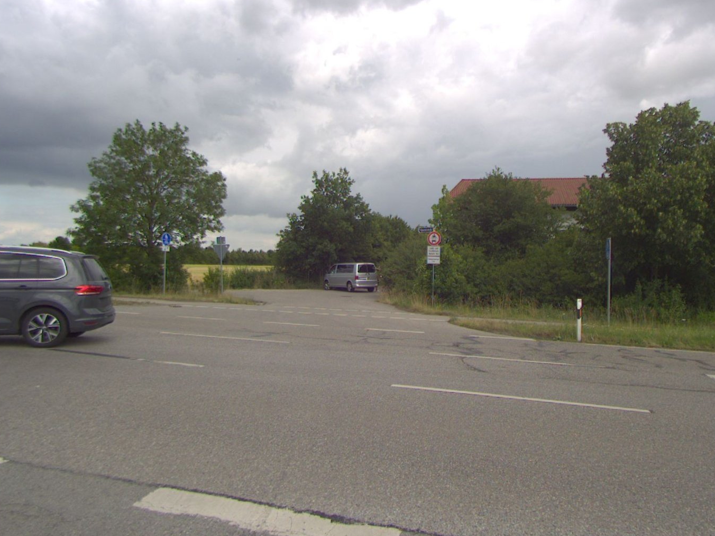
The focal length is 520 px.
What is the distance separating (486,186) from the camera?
2811cm

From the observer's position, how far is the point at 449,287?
22.8 metres

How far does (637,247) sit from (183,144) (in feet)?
77.2

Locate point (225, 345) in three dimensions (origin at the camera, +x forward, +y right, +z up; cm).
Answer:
(936, -234, -133)

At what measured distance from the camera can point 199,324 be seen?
41.6ft

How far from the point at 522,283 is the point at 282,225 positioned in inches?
928

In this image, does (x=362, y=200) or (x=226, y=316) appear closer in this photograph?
(x=226, y=316)

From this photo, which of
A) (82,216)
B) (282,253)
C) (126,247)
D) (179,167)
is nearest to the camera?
(82,216)

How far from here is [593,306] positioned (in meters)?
20.6

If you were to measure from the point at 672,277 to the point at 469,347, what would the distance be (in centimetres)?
1839

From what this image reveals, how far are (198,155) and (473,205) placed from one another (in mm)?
14818

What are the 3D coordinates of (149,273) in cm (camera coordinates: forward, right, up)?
(2700, -1058, -26)

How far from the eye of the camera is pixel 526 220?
89.9ft

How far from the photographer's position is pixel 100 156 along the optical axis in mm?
27768

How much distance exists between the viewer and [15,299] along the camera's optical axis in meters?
8.86

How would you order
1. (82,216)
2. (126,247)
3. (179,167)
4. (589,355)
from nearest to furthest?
(589,355) < (82,216) < (179,167) < (126,247)

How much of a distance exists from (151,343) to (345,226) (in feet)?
99.5

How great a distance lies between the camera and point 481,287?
2487 cm

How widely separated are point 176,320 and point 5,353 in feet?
18.3

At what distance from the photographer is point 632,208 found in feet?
60.7

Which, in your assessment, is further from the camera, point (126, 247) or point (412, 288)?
point (126, 247)

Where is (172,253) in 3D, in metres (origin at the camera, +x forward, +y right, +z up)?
(26.87, -9.41, 0.69)

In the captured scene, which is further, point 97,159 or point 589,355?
point 97,159
